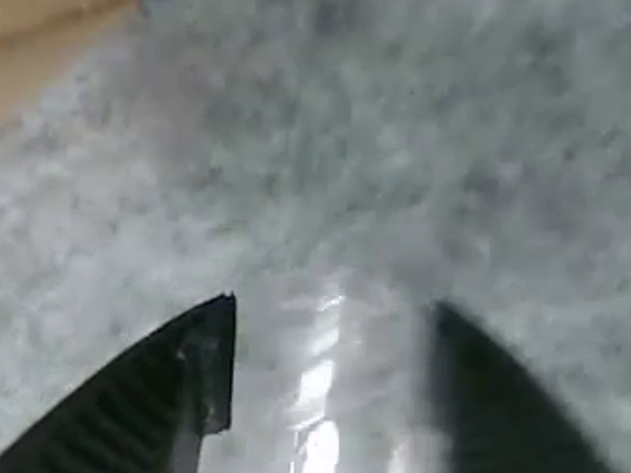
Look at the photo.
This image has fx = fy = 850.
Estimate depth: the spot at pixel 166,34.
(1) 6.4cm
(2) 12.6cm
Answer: (2)
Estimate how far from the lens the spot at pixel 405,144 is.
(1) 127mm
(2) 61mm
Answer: (1)
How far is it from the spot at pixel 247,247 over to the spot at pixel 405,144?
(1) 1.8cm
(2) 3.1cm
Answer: (2)
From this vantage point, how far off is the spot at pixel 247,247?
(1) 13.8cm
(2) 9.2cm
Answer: (1)
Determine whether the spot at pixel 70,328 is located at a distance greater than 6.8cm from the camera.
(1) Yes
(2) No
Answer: (1)
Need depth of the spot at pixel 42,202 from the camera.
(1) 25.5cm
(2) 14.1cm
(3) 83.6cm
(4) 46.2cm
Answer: (2)
